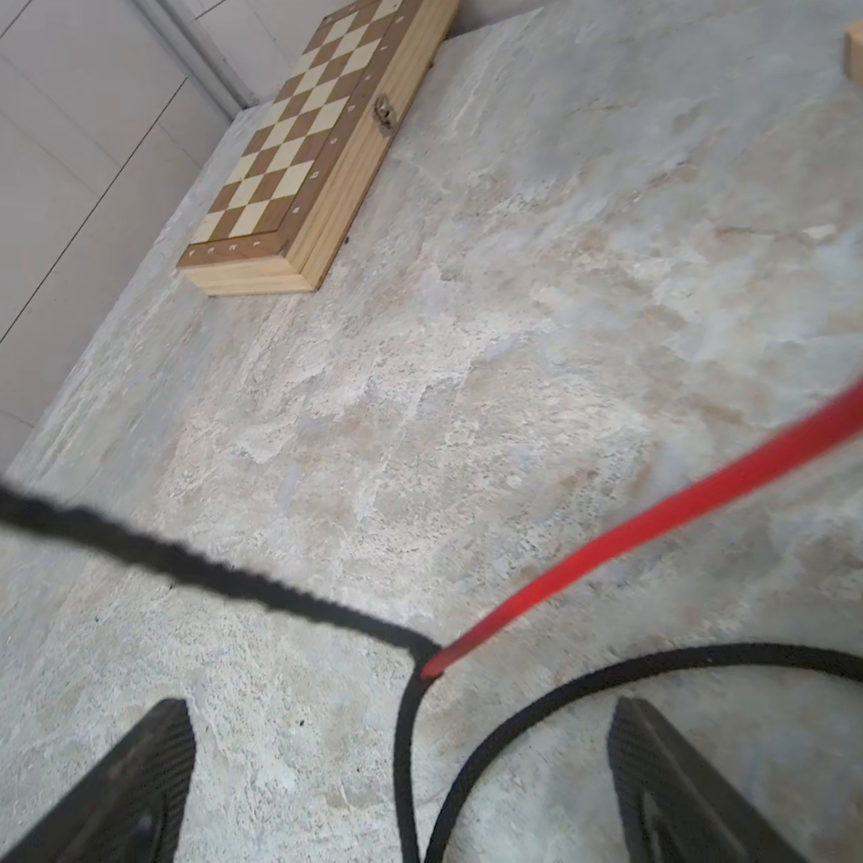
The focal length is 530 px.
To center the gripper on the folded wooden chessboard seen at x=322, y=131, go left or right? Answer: Left
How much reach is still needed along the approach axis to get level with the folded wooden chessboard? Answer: Approx. 31.9 cm
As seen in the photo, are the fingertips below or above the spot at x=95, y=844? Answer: Above
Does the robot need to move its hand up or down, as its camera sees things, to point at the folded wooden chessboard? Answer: Up
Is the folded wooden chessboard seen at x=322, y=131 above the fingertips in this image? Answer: Yes
